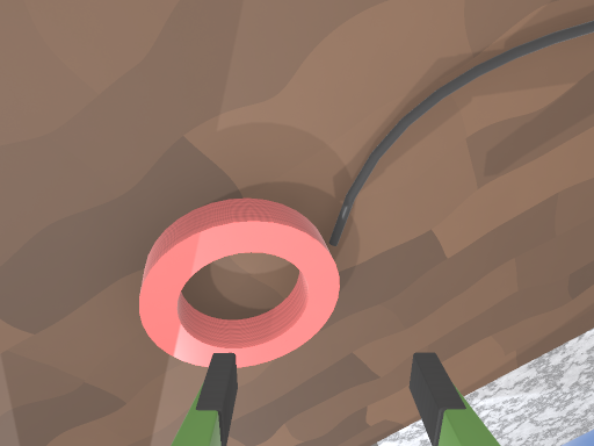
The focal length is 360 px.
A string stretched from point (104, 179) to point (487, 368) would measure thirty-nine centimetres.
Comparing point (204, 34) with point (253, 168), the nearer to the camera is point (204, 34).
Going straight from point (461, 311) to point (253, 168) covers twenty-two centimetres.
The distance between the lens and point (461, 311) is thirty centimetres.
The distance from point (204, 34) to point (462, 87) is thirteen centimetres.
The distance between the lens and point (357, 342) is twenty-nine centimetres.
